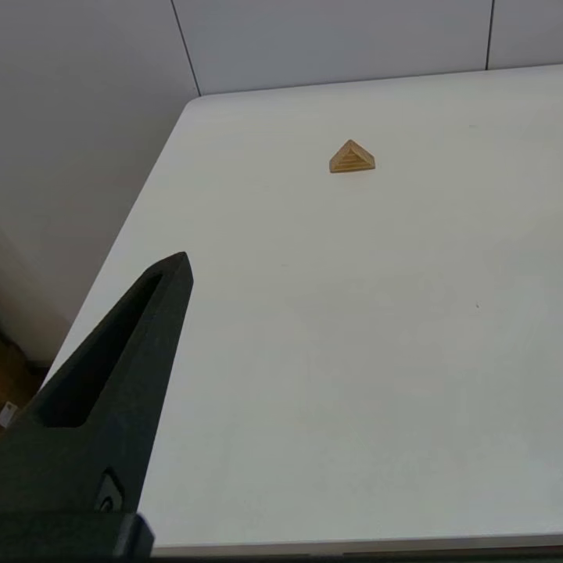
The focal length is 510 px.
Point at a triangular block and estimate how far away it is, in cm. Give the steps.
Pixel: (353, 159)
Edges: (331, 157), (370, 153)
Apparent span = sqrt((370 - 331)^2 + (157 - 153)^2) = 39 px
Physical span: about 4.1 cm
Depth = focal length * physical span / apparent span = 510 * 4.1 / 39 = 53.6 cm
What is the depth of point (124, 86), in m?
0.69
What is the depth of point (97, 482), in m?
0.07
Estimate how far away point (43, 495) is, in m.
0.06
